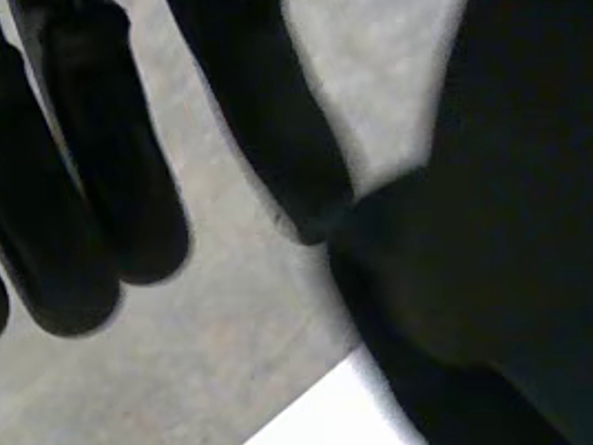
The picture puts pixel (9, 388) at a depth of fifty-three centimetres.
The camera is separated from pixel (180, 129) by fifty-three centimetres.
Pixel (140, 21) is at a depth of fifty-two centimetres.
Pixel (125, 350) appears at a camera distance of fifty-four centimetres.
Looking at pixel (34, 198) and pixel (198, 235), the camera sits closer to pixel (34, 198).
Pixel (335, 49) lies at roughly fifty-four centimetres from the camera.
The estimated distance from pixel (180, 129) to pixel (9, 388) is nineteen centimetres.
